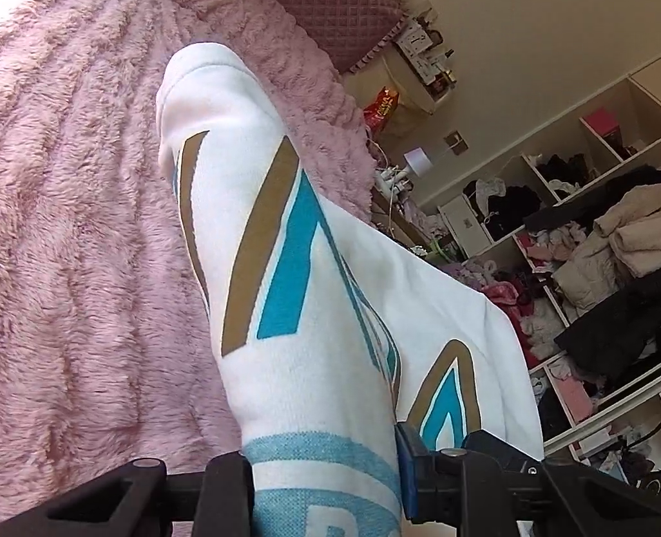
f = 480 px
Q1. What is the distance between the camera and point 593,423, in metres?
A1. Roughly 1.749 m from the viewpoint.

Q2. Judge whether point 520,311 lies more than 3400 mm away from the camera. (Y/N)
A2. N

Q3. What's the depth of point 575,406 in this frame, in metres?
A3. Somewhere near 1.896 m.

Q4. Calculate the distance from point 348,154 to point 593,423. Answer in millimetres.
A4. About 1489 mm, straight-line.

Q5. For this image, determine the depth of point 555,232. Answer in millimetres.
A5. I'd estimate 2449 mm.

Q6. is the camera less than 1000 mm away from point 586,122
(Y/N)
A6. N

